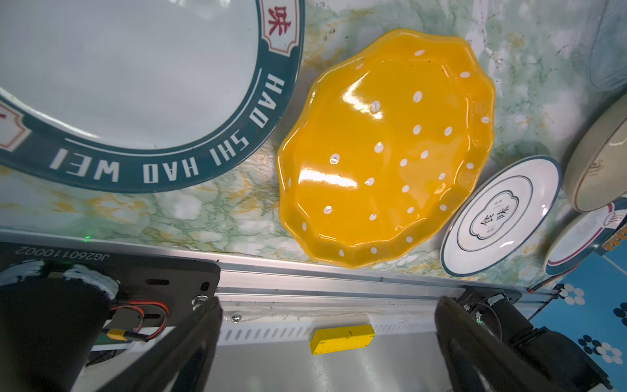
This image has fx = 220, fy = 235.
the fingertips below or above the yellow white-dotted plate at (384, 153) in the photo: below
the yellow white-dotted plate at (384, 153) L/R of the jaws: right
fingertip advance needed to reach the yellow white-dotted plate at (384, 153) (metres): 0.12
